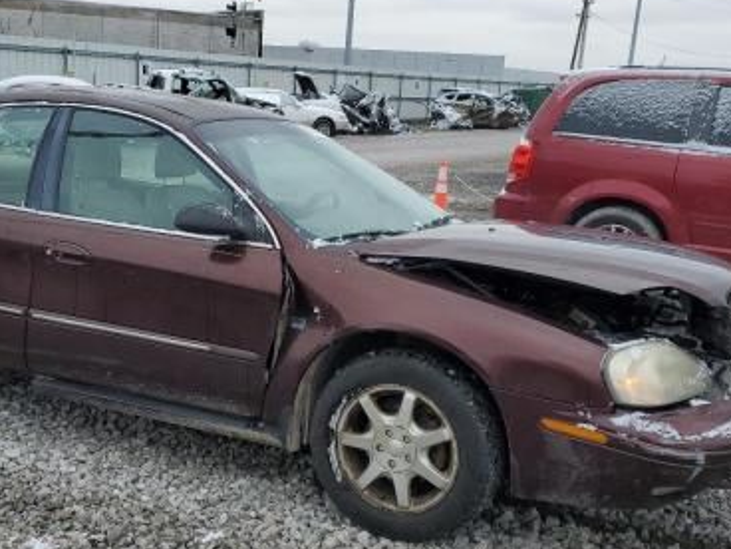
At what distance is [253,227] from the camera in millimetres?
3732

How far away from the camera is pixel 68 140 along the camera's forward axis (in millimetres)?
4167

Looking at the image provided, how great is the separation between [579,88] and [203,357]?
5031 millimetres

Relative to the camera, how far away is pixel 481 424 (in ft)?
11.0

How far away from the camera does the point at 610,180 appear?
7.63 metres

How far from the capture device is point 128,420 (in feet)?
14.7

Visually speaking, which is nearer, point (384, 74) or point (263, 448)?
point (263, 448)

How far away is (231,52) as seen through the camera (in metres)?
52.4

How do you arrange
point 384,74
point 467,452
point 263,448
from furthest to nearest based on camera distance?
point 384,74, point 263,448, point 467,452

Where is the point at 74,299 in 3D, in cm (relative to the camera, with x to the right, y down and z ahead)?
(-119, 10, 396)

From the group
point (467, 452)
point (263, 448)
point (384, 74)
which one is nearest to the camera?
point (467, 452)

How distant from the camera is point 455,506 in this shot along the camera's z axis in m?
3.39

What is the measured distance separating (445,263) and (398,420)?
1.92ft

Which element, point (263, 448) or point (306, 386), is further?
point (263, 448)

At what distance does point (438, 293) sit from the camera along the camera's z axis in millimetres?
3492

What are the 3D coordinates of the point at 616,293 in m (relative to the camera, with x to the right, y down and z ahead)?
(0.82, 0.06, 3.34)

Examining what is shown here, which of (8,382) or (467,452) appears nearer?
(467,452)

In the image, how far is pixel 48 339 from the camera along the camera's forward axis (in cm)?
402

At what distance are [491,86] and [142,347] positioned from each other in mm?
52521

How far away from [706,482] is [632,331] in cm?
62

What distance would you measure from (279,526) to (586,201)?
4790 millimetres

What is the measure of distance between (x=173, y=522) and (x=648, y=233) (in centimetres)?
500

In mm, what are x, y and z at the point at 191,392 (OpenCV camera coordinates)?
(-676, 460, 3800)
